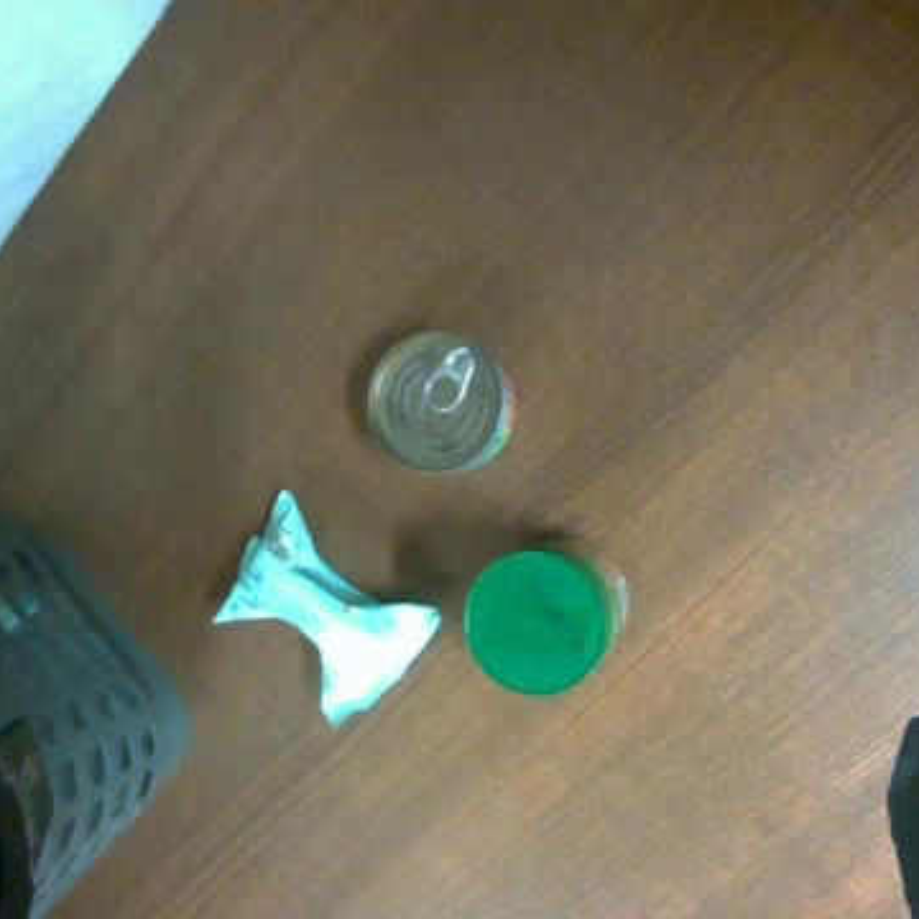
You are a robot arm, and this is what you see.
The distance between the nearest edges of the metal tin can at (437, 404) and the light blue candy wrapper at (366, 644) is 6.3 centimeters.
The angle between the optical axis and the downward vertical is 18°.
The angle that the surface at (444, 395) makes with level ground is 3°.
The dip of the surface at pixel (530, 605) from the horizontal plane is 1°.
